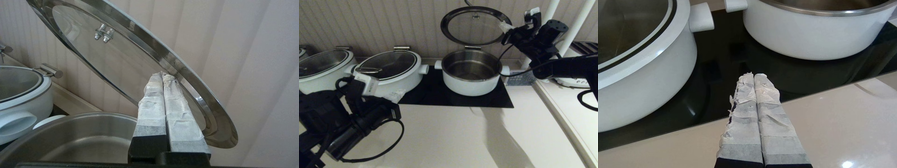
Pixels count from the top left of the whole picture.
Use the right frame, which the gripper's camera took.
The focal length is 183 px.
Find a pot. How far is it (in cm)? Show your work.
Position in the image: (810, 35)
Endpoints: (744, 23), (884, 23)
Apparent size = 884 - 744 = 140 px
Real size: about 27.5 cm
Depth = focal length * real size / apparent size = 183 * 27.5 / 140 = 35.9 cm
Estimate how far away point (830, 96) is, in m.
0.327
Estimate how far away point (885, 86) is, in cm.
33.8
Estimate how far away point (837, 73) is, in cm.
35.9
